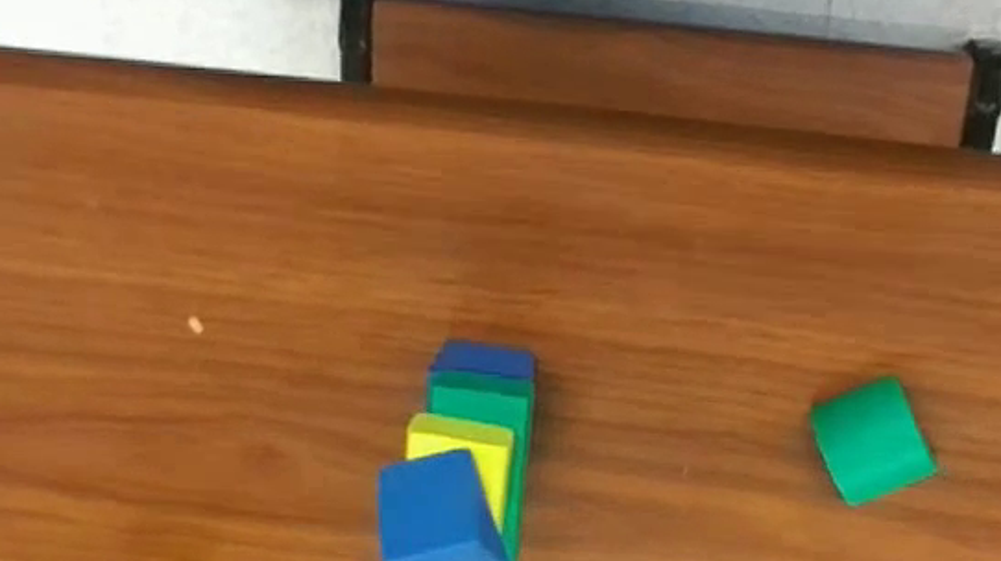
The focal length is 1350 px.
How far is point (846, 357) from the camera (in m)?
0.43
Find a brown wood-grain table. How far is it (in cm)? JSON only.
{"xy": [651, 534], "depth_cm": 46.2}
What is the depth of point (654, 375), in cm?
43.8
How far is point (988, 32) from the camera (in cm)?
109.5
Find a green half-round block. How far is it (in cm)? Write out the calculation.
Position in the image: (872, 445)
Opposite edges: (848, 389), (892, 493)
Size in pixels = sqrt((892 - 848)**2 + (493 - 389)**2) = 113 px
Actual size ~ 3.5 cm
Distance from the camera = focal length * actual size / size in pixels = 1350 * 3.5 / 113 = 41.8 cm
